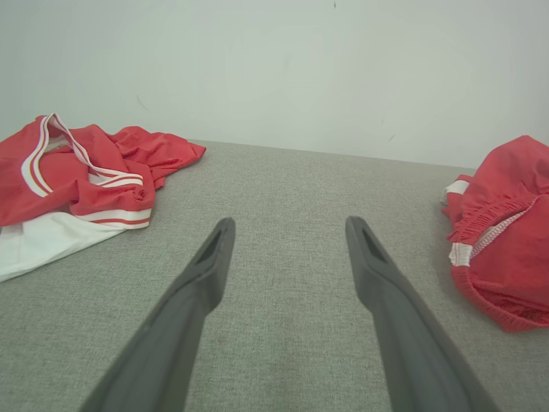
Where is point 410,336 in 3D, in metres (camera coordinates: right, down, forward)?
(0.031, 0.030, 0.061)

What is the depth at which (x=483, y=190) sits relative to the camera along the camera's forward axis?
257mm

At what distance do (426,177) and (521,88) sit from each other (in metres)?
0.425

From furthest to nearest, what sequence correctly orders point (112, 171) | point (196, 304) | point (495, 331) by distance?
point (112, 171), point (495, 331), point (196, 304)

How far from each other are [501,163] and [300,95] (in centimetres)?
45.1

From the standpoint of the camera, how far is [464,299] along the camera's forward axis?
0.751 ft

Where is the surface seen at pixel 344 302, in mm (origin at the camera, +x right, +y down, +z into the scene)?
(57, 79, 220)

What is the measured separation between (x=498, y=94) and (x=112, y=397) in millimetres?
830

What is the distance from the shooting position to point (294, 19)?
1.855 ft

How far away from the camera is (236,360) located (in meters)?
0.185

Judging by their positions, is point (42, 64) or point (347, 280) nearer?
point (347, 280)

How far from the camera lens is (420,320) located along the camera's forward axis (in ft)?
0.206

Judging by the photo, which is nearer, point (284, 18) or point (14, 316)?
point (14, 316)

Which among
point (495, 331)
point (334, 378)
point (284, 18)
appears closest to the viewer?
point (334, 378)

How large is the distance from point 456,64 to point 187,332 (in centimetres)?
74.2

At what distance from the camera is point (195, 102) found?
65.2cm

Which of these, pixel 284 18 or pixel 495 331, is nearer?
pixel 495 331

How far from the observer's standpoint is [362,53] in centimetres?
58.7

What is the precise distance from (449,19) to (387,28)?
0.126 metres

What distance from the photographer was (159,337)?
0.207 feet

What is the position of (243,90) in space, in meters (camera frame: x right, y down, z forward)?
(-0.067, -0.257, 0.635)

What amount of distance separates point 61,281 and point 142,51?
1.825ft

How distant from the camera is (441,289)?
23.6 cm
